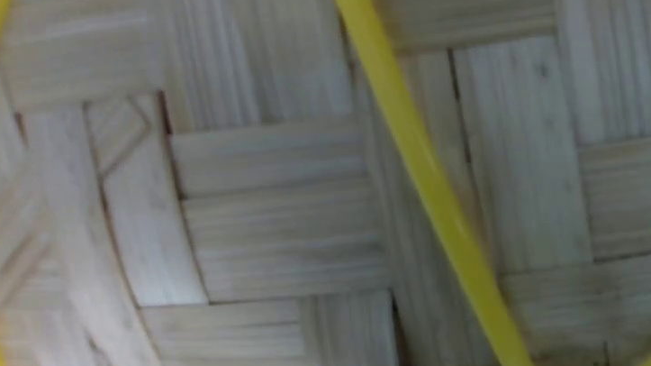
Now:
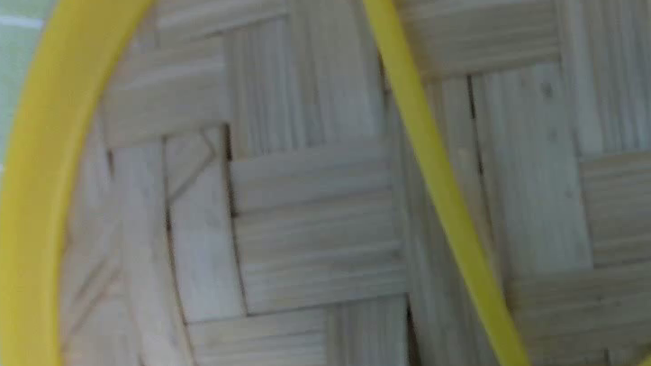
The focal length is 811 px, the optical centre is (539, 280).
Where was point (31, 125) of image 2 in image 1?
out of view
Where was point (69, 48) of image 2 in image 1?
out of view
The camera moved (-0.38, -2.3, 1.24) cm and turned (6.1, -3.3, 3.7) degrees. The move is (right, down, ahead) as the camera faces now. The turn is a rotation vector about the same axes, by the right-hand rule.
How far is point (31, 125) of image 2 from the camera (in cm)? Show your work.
Match in image 1: out of view, so can't triangulate
Depth ≈ 13.6 cm
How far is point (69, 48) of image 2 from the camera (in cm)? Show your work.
Match in image 1: out of view, so can't triangulate
Depth ≈ 13.4 cm
